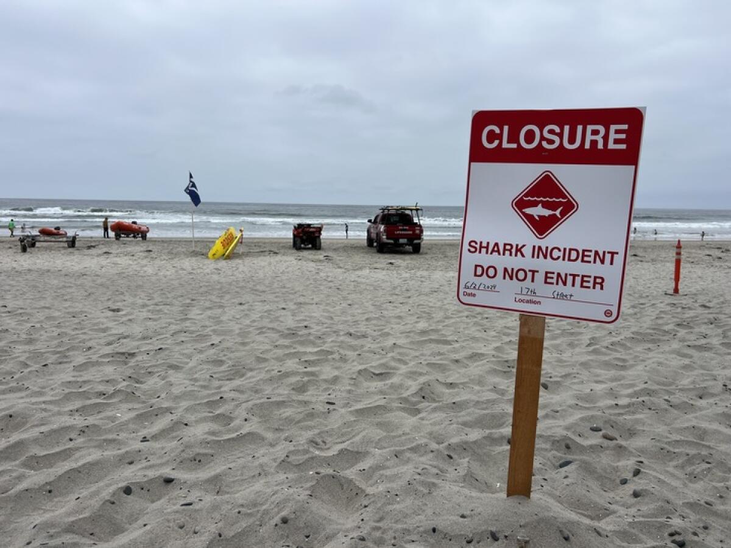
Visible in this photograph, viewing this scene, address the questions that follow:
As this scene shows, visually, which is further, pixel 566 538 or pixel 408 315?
pixel 408 315

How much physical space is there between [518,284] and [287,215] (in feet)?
209

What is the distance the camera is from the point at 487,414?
365cm

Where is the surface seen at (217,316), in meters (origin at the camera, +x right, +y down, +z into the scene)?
(-2.05, 0.59, 6.67)

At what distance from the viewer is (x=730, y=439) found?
3.29m

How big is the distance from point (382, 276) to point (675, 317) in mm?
6411

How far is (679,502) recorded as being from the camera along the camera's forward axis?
2.61 metres

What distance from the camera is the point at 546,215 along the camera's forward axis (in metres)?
2.11

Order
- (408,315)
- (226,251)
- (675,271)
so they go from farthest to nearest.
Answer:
1. (226,251)
2. (675,271)
3. (408,315)

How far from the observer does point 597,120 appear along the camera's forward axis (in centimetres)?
197

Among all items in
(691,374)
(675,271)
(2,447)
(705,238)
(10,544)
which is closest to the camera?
(10,544)

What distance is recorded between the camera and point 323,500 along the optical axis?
2588mm

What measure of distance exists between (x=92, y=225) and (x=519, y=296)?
1605 inches

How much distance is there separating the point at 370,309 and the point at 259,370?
10.0ft

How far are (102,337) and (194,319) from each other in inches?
47.9

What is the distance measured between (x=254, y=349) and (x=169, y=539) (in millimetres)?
2927

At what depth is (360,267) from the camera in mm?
13680

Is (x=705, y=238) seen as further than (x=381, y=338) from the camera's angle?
Yes

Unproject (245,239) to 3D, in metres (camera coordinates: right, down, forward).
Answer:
(-6.68, -1.92, 26.80)

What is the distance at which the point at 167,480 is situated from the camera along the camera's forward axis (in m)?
2.73

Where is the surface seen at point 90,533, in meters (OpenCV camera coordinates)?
(-1.32, 1.25, 2.30)

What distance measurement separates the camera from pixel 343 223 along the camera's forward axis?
47.5 metres

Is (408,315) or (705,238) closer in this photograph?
(408,315)
